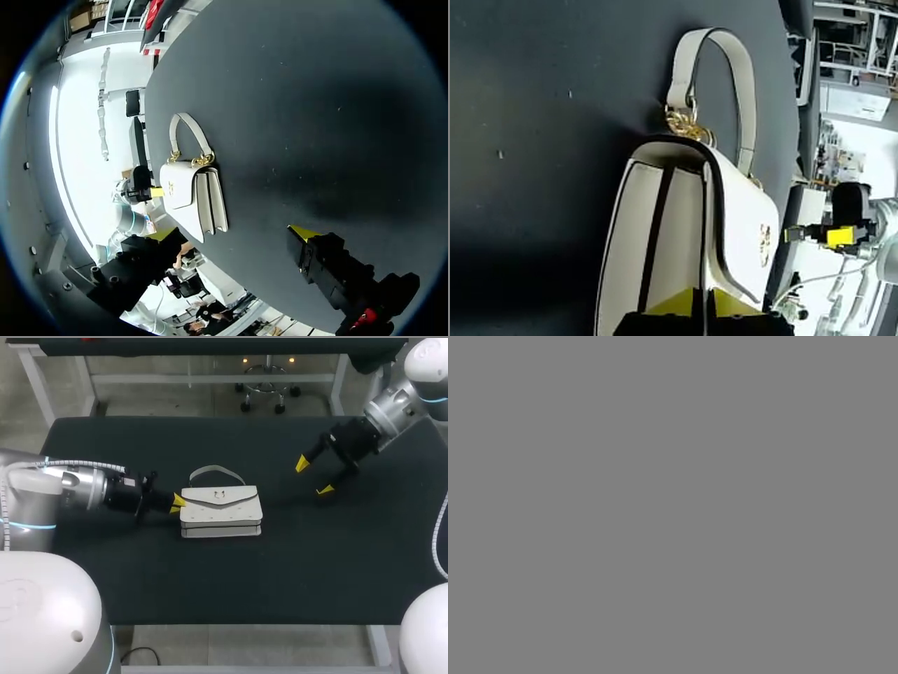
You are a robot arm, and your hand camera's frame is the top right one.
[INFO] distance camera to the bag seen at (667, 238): 0.115 m.
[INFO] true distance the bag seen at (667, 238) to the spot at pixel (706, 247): 0.019 m.
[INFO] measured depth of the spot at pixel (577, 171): 0.111 m.
